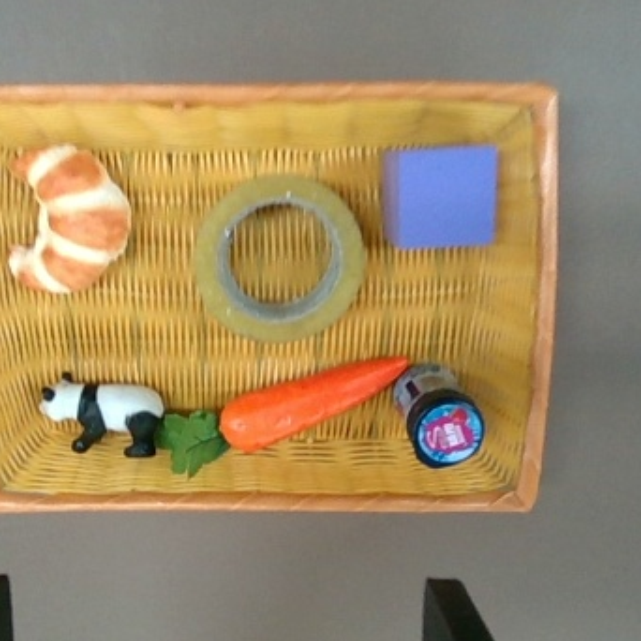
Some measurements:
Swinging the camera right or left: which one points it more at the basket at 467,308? right
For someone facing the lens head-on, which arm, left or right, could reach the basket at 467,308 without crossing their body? left
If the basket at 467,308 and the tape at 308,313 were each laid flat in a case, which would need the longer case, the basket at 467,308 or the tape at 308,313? the basket
